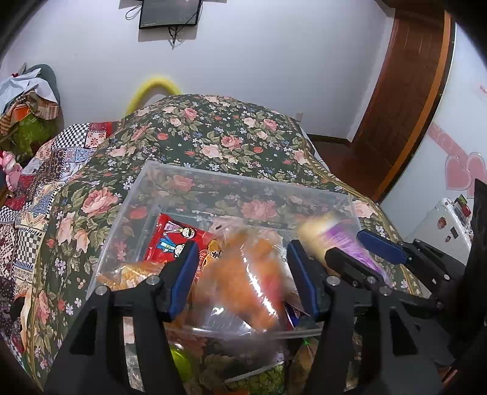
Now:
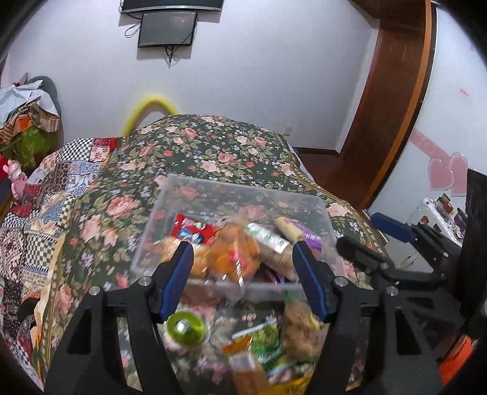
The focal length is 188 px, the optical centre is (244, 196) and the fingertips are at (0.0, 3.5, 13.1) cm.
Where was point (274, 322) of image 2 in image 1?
[280, 364]
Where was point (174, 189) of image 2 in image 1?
[165, 179]
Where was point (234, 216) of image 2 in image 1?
[236, 216]
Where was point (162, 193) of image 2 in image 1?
[135, 187]
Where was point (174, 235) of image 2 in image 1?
[154, 245]
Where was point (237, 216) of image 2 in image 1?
[240, 216]
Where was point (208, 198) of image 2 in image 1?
[205, 191]
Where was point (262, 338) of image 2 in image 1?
[263, 385]
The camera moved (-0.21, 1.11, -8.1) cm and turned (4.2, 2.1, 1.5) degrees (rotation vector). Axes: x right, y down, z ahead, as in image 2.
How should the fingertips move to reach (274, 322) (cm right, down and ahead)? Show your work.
In image 1: (280, 364)
Lens distortion: too large to triangulate
Depth by eye ≈ 19.2 cm
Right of the camera ≈ 3.7 cm
Down from the camera ≈ 15.7 cm
Offset = (right, down, depth) − fingertips = (3.7, 15.7, 19.2) − (0.0, 3.5, 13.1) = (3.7, 12.2, 6.1) cm
Between the fingers? no
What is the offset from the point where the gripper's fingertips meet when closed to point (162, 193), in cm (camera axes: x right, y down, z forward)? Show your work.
In image 1: (135, 187)
Lens distortion: too large to triangulate
Depth by eye ≈ 24.0 cm
Right of the camera ≈ -11.1 cm
Down from the camera ≈ -0.5 cm
Offset = (right, down, depth) − fingertips = (-11.1, -0.5, 24.0) − (0.0, 3.5, 13.1) = (-11.1, -4.0, 10.9) cm
Between the fingers? no
